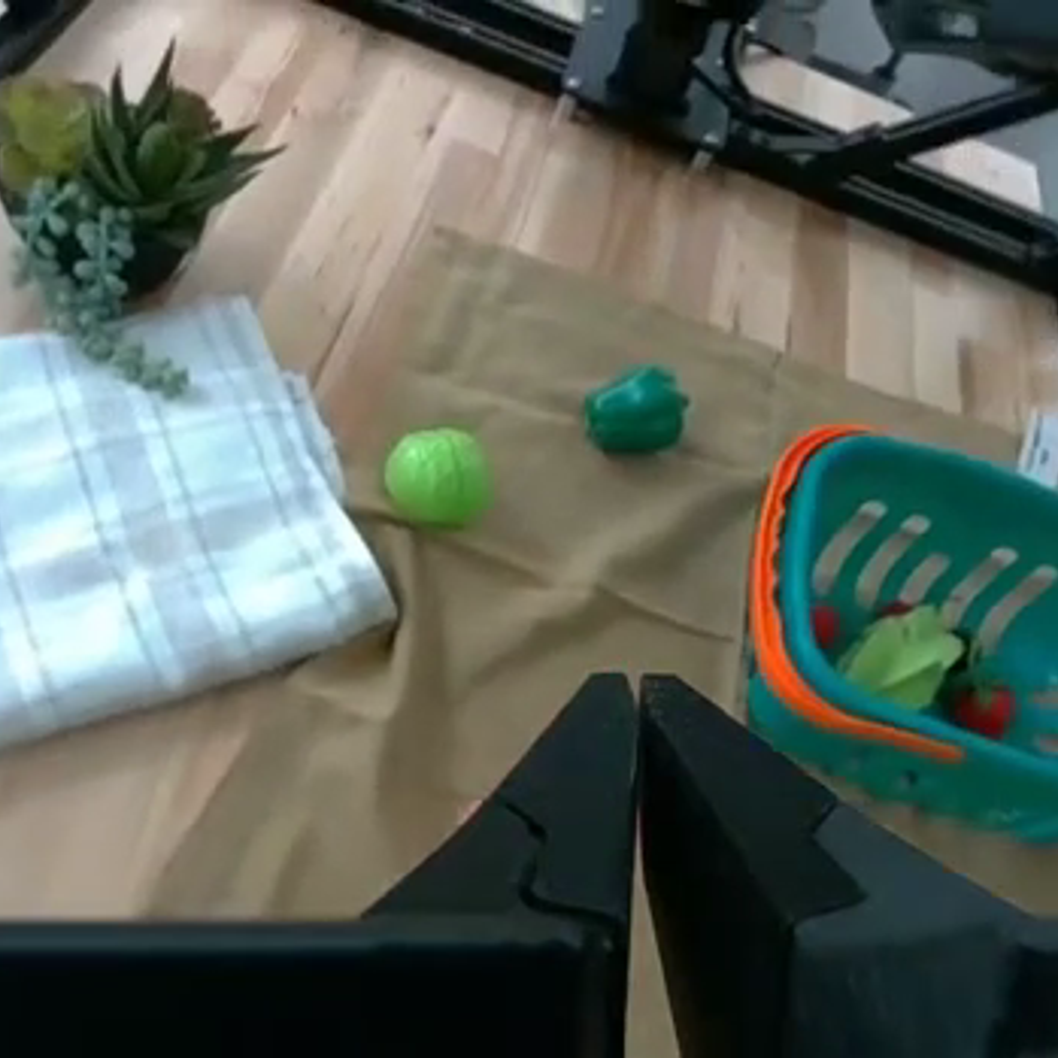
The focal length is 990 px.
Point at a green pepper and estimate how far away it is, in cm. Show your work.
Pixel: (632, 410)
Edge pixels: (590, 439), (679, 394)
Apparent size = √((679 − 590)² + (439 − 394)²) = 100 px
Actual size ≈ 5.4 cm
Distance from the camera = focal length × actual size ÷ apparent size = 990 × 5.4 ÷ 100 = 53.5 cm
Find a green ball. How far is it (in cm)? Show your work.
Pixel: (438, 465)
Edge pixels: (386, 477), (489, 477)
Apparent size = 489 − 386 = 103 px
Actual size ≈ 5.0 cm
Distance from the camera = focal length × actual size ÷ apparent size = 990 × 5.0 ÷ 103 = 48.1 cm
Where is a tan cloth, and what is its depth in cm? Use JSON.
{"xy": [592, 577], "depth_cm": 50.4}
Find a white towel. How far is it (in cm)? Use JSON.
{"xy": [13, 547], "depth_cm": 41.0}
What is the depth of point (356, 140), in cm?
63.6
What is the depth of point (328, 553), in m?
0.442
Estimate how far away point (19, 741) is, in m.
0.383
